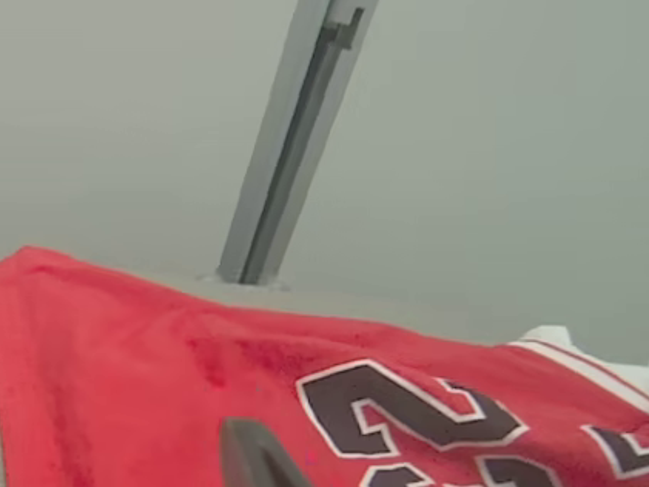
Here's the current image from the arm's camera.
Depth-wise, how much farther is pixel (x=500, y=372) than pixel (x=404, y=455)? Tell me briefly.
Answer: Roughly 0.082 m farther from the camera.
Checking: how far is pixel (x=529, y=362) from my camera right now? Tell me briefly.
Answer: Roughly 0.403 m from the viewpoint.
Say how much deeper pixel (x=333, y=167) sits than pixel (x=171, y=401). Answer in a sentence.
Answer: Pixel (x=333, y=167) is farther by 0.504 m.
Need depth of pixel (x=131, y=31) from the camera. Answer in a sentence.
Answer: I'd estimate 0.643 m.
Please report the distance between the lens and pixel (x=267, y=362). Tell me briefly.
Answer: About 0.325 m from the camera.
